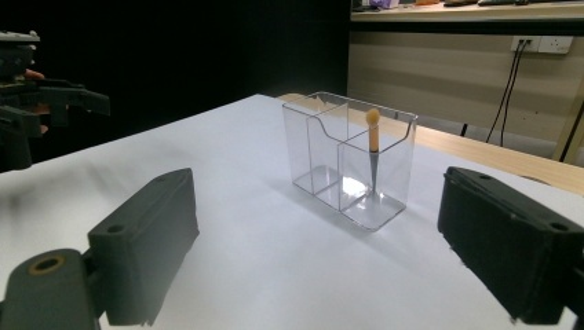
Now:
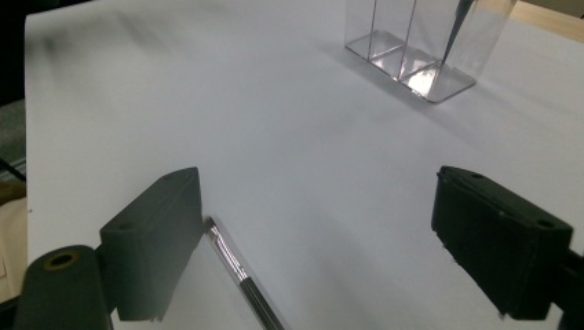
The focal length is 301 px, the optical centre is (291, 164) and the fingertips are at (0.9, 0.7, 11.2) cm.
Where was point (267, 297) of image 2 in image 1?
out of view
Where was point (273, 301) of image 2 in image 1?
out of view
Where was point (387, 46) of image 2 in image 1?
[328, 179]
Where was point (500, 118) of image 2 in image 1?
[430, 239]
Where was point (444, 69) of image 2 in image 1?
[376, 197]
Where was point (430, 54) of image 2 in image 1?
[363, 184]
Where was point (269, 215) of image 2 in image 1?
out of view
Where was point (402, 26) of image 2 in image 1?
[334, 163]
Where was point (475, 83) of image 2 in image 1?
[405, 207]
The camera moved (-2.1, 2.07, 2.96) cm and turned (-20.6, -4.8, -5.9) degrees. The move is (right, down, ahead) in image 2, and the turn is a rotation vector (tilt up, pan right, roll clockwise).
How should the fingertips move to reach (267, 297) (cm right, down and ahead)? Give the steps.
In image 1: out of view, so can't triangulate
Depth ≈ 16.1 cm
Right of the camera = (x − centre x) × depth ÷ focal length = (267 − 291) × 16.1 ÷ 301 = -1.3 cm
Down from the camera = (y − centre y) × depth ÷ focal length = (297 − 164) × 16.1 ÷ 301 = 7.1 cm
From the fingertips = (right, down, depth) − fingertips = (-1.3, 7.1, 16.1) − (0.9, 0.7, 11.2) = (-2.2, 6.4, 4.9) cm
Between the fingers? no
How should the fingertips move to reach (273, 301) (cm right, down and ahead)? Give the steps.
In image 1: out of view, so can't triangulate
Depth ≈ 16.0 cm
Right of the camera = (x − centre x) × depth ÷ focal length = (273 − 291) × 16.0 ÷ 301 = -1.0 cm
Down from the camera = (y − centre y) × depth ÷ focal length = (301 − 164) × 16.0 ÷ 301 = 7.3 cm
From the fingertips = (right, down, depth) − fingertips = (-1.0, 7.3, 16.0) − (0.9, 0.7, 11.2) = (-1.9, 6.6, 4.8) cm
Between the fingers? no
